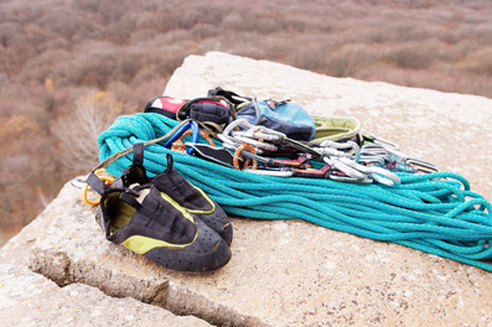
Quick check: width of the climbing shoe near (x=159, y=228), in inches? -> 3.4
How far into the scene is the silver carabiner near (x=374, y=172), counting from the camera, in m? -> 0.815
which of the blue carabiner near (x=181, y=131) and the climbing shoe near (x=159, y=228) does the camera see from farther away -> blue carabiner
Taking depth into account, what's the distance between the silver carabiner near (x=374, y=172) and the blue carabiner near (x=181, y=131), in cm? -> 35.0
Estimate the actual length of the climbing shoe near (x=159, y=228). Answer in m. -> 0.222
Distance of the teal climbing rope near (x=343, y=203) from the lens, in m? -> 0.791
